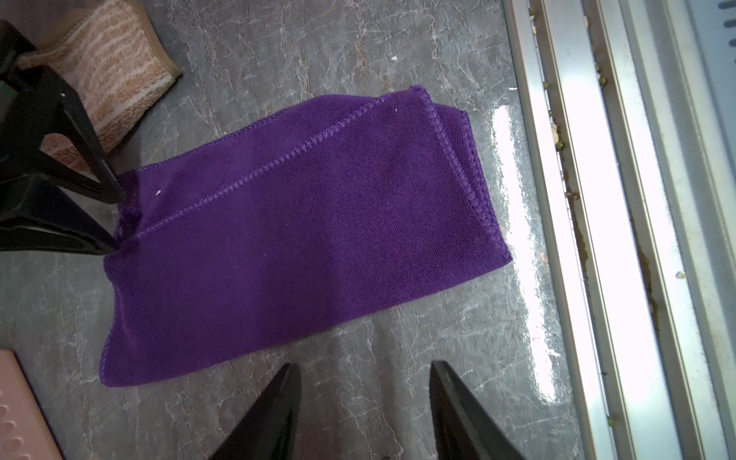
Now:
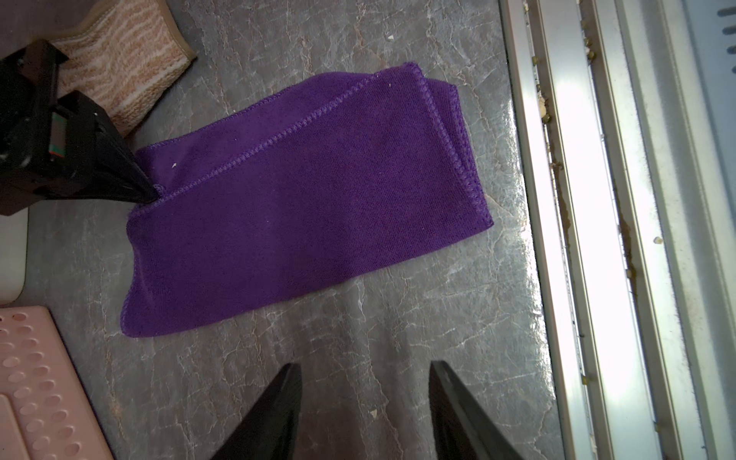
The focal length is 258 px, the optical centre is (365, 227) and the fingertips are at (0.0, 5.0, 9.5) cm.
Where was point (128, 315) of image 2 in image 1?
[108, 360]
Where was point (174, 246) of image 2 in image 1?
[160, 282]
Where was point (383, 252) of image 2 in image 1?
[394, 291]
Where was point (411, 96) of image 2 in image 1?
[420, 122]
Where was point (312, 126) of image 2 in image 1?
[312, 152]
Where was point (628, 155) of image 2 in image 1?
[645, 186]
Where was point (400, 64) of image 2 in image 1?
[407, 88]
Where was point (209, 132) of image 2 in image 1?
[198, 155]
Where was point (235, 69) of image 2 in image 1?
[225, 88]
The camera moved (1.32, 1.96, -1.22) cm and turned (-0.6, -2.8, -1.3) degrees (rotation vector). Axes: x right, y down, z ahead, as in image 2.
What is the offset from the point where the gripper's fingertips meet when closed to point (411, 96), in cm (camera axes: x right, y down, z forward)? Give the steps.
Same point in image 1: (420, 122)
Lens distortion: small
Without the rotation = (420, 122) rotated by (0.6, 2.8, 1.3) degrees = (436, 119)
Disparity in x = 436 - 411 = 25 px
Pixels from centre = 436 - 365 = 71 px
Depth = (focal length · move right - pixels from centre · move ahead) / disparity = (258 · 1.32 - 71 · (-1.22)) / 25 = (340.56 - (-86.62)) / 25 = 427.18 / 25 = 17.1 cm
Right of the camera ≈ 3.1 cm
Down from the camera ≈ -8.2 cm
Offset = (right, down, depth) - fingertips = (3.1, -8.2, 17.1) - (0.0, 5.0, 9.5) = (3.1, -13.2, 7.6) cm
Would closing now pinch that exact spot? no
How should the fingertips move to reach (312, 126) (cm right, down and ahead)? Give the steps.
Same point in image 1: (312, 152)
Lens distortion: small, but non-square pixels can throw off triangulation
Depth ≈ 20.3 cm
Right of the camera ≈ -4.2 cm
Down from the camera ≈ -7.5 cm
Offset = (right, down, depth) - fingertips = (-4.2, -7.5, 20.3) - (0.0, 5.0, 9.5) = (-4.2, -12.5, 10.8) cm
Would closing now pinch that exact spot? no
